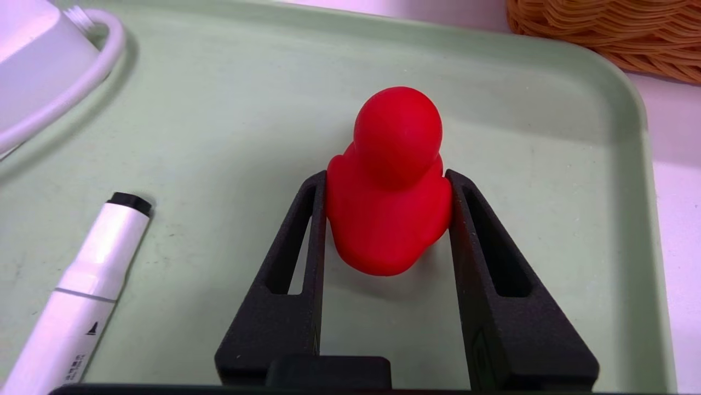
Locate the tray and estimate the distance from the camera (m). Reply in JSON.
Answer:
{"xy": [218, 110], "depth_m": 0.161}

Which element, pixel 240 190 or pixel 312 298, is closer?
pixel 312 298

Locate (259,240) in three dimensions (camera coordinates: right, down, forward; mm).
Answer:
(-36, 15, 135)

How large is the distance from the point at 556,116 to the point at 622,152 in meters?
0.029

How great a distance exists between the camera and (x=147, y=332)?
12.3 centimetres

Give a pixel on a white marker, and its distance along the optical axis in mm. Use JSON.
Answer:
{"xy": [93, 291], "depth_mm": 115}

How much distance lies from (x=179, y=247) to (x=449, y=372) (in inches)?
4.20

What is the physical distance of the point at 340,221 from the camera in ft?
0.341

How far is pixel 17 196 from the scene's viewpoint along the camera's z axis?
146 millimetres

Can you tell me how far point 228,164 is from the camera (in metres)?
0.149

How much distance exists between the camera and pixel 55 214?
0.142 m

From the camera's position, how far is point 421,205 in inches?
3.97

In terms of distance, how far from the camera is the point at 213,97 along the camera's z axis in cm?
16.4

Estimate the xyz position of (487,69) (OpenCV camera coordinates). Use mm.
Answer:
(62, -61, 164)

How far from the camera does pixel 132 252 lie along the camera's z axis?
0.128m

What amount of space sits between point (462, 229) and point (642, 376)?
7.9 centimetres

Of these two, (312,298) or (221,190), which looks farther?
(221,190)

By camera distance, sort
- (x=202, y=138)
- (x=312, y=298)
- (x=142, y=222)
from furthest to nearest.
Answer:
(x=202, y=138), (x=142, y=222), (x=312, y=298)
